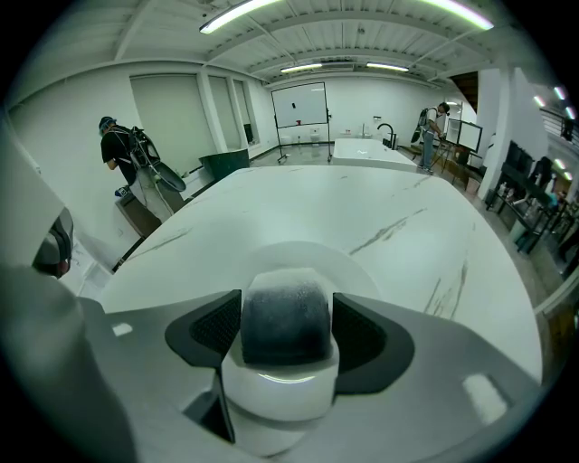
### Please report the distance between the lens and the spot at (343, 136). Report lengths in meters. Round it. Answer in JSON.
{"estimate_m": 4.27}

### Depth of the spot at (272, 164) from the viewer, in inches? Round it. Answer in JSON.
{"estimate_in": 134}

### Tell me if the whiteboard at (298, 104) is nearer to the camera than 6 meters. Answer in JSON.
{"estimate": true}

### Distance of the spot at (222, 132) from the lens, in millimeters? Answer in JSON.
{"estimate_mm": 2802}

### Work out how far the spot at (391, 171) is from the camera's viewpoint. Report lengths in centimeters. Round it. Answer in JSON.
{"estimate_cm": 32}

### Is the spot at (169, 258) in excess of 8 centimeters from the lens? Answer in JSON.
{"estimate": true}

